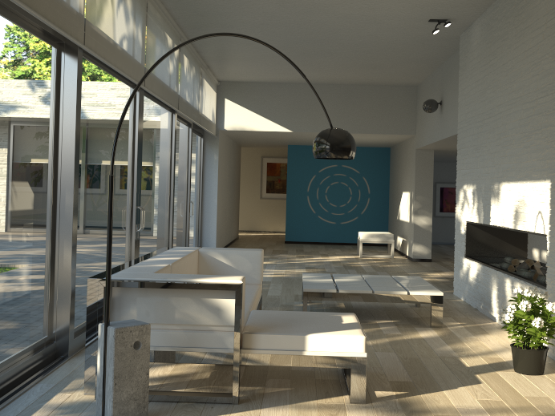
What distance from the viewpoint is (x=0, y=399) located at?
3802mm

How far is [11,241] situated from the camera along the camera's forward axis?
4.09m

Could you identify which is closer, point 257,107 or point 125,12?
point 125,12

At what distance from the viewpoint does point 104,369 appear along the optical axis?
3.46m

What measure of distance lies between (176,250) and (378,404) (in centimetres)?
239

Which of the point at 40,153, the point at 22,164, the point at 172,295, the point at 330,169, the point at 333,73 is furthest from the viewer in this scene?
the point at 330,169

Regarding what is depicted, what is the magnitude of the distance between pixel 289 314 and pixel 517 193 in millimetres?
2559

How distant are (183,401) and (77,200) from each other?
1692 mm

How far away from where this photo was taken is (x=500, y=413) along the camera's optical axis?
3798mm

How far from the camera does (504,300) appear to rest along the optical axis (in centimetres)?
632

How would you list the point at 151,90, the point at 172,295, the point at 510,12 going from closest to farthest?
the point at 172,295, the point at 510,12, the point at 151,90

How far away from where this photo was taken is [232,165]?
590 inches

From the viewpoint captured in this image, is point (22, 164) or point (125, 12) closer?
point (22, 164)

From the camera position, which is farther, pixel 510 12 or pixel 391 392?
pixel 510 12

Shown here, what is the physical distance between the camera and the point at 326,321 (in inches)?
171

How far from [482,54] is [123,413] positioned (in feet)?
17.7

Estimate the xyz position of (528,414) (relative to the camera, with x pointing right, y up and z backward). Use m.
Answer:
(1.33, -1.10, -3.79)

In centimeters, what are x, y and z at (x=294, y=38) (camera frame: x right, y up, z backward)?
(21, 210, -876)

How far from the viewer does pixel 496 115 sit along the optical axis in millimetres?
6700

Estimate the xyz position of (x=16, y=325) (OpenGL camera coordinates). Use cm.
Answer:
(-153, -68, -421)

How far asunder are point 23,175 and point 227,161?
385 inches

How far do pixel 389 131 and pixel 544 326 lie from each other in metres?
8.05

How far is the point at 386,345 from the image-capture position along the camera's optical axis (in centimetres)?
542
